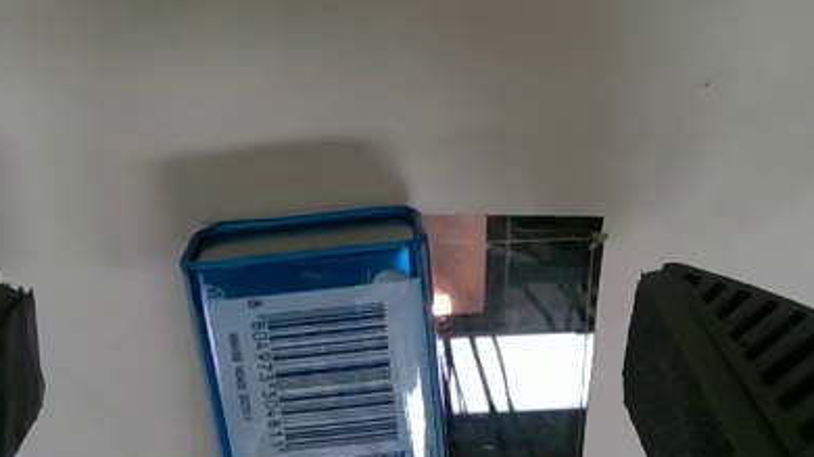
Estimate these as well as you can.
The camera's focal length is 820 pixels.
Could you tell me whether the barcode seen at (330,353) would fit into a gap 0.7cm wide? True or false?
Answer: False
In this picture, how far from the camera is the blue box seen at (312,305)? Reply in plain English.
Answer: Roughly 12.5cm from the viewpoint.
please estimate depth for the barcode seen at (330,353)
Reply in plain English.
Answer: Around 12.8cm.
